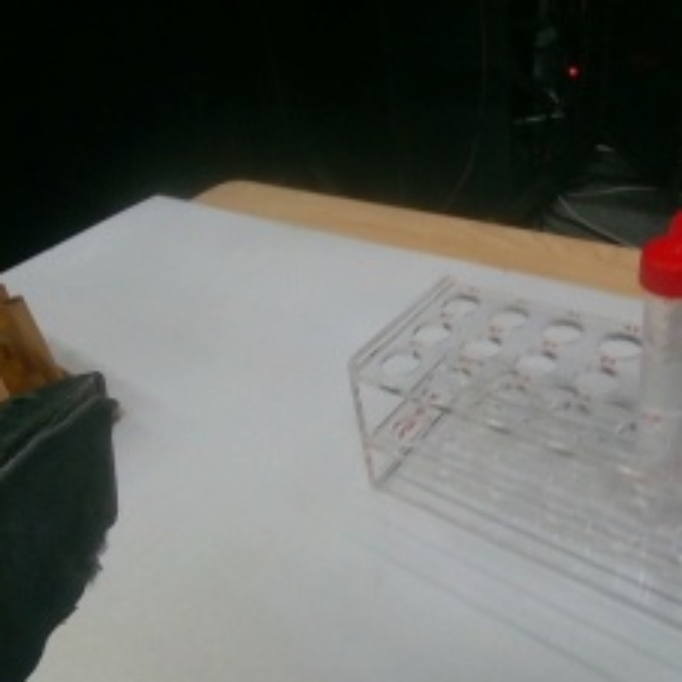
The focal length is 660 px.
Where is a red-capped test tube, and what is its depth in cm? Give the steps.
Location: (677, 261)
Edge pixels: (673, 454), (677, 240)
Apparent size = √((677 - 673)² + (454 - 240)²) = 214 px
Physical size ≈ 6.8 cm
Depth = focal length · physical size / apparent size = 660 · 6.8 / 214 = 21.0 cm
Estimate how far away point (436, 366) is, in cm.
26.3
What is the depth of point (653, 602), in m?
0.24
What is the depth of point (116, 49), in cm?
126.1
